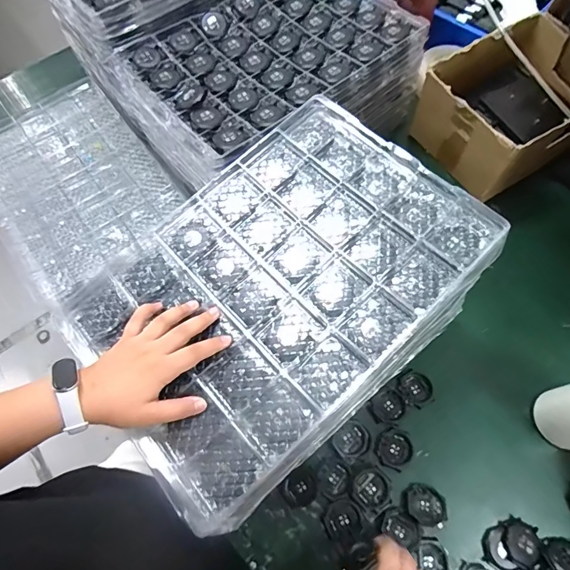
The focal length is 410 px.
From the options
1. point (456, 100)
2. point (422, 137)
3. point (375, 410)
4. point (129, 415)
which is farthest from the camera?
point (422, 137)

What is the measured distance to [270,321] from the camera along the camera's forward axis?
45.7cm

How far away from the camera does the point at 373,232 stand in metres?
0.483

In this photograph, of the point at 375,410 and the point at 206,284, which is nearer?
the point at 206,284

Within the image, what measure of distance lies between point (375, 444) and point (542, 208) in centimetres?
49.9

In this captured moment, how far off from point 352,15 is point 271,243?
1.605ft

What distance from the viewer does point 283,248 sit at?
494mm

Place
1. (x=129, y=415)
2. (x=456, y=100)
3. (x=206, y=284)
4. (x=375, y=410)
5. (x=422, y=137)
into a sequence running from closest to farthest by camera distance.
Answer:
(x=129, y=415)
(x=206, y=284)
(x=375, y=410)
(x=456, y=100)
(x=422, y=137)

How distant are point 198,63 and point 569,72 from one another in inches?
27.12

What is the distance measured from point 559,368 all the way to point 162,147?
0.736 metres

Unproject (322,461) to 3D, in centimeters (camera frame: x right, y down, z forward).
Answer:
(5.4, 25.0, 58.1)

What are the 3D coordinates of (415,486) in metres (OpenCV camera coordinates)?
(0.179, 0.277, 0.561)

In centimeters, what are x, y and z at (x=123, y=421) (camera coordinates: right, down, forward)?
(-15.5, 13.0, 39.1)

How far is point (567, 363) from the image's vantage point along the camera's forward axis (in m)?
0.621

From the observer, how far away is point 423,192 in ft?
1.613

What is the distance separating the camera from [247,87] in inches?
25.82

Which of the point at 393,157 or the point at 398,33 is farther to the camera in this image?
the point at 398,33

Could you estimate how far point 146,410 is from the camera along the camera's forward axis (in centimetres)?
39.6

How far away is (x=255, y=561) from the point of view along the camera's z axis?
539 mm

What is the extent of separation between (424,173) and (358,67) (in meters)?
0.265

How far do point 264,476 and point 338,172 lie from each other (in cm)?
36.1

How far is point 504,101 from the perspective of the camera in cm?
81.8

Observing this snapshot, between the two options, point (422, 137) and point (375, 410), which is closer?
point (375, 410)
